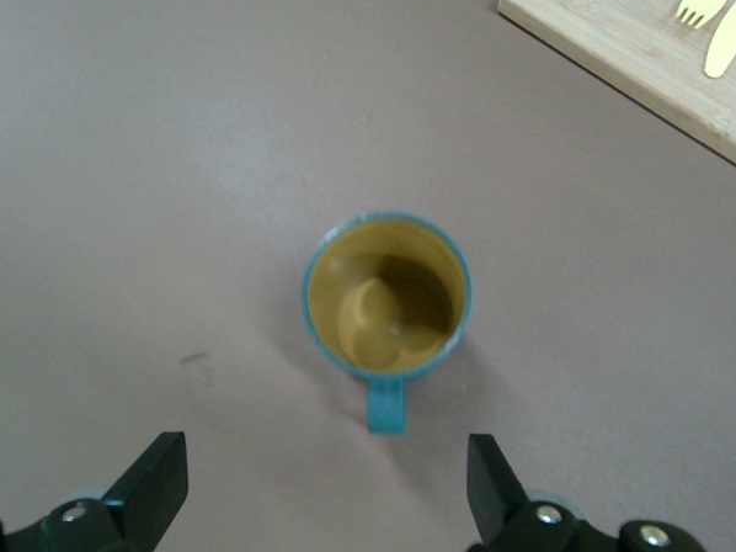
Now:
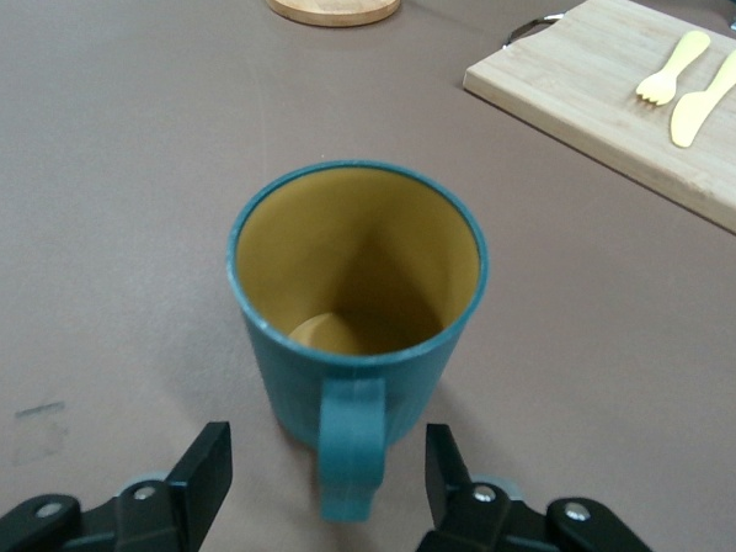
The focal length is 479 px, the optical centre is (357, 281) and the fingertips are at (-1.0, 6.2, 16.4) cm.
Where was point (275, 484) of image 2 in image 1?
[347, 401]
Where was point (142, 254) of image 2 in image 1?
[238, 214]
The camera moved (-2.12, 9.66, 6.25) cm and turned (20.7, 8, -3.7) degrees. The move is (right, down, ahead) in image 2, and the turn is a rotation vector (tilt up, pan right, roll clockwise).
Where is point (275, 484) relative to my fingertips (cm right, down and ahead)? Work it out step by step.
Same point in image 1: (347, 401)
Lens distortion: small
With the camera's turn undone = (347, 401) rotated by (-20.7, -8, 3.7) degrees = (255, 614)
Parallax in y = 614 - 484 = 130 px
Pixels from centre = 614 - 281 = 333 px
Depth = (focal length * move down - pixels from centre * move ahead) / parallax = (479 * 9.66 - 333 * 6.25) / 130 = (4627.14 - 2081.25) / 130 = 2545.89 / 130 = 19.6 cm
Right of the camera = (x - centre x) * depth / focal length = (275 - 357) * 19.6 / 479 = -3.4 cm
Down from the camera = (y - centre y) * depth / focal length = (484 - 281) * 19.6 / 479 = 8.3 cm
From the fingertips = (right, down, depth) - fingertips = (-3.4, 8.3, 19.6) - (-1.0, 6.2, 16.4) = (-2.4, 2.1, 3.2) cm
Between the fingers? no
